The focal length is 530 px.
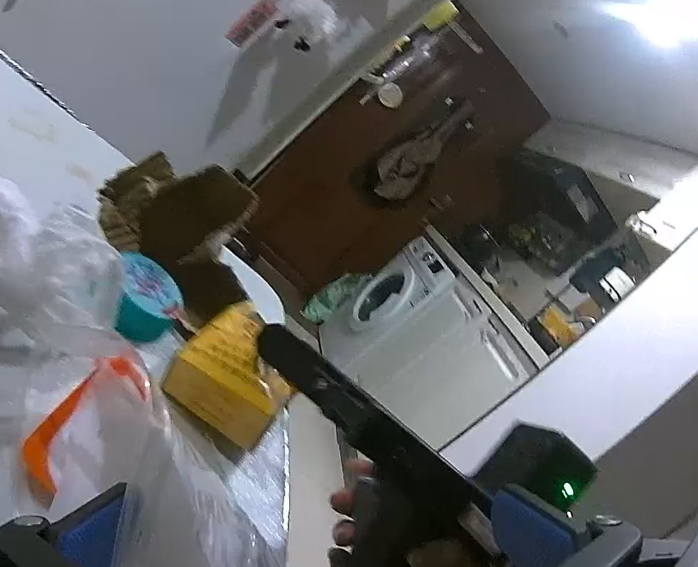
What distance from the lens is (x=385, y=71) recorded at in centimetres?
268.7

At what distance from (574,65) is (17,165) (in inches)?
103.79

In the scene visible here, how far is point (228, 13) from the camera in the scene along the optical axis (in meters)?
0.849

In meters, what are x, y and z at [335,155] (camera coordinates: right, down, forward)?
(-0.072, -0.752, 3.039)

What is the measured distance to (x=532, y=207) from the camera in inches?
127.67

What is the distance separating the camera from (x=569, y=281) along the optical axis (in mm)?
2576

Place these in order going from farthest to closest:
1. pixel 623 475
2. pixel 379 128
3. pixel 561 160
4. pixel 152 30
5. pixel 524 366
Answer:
pixel 379 128 > pixel 561 160 > pixel 524 366 > pixel 623 475 > pixel 152 30

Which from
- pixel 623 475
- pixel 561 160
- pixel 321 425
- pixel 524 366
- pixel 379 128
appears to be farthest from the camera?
pixel 379 128

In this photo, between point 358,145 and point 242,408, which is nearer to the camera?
point 242,408

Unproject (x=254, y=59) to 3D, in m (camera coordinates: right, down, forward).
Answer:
(-0.162, -0.411, 0.888)

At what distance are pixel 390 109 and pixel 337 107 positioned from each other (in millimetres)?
311

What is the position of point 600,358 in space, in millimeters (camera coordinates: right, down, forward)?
(757, 200, 1448)

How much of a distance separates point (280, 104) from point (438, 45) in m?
2.343

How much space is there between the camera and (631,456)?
1.207 m

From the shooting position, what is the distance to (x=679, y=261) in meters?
1.450

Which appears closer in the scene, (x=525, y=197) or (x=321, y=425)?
(x=321, y=425)

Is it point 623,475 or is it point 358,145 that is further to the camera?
point 358,145

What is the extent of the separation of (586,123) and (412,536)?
2995 mm

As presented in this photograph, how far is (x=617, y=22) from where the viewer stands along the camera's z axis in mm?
1698

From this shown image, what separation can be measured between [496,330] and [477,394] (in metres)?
0.288

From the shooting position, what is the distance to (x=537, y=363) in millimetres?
1646

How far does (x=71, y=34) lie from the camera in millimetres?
818

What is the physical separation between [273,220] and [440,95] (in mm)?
1263
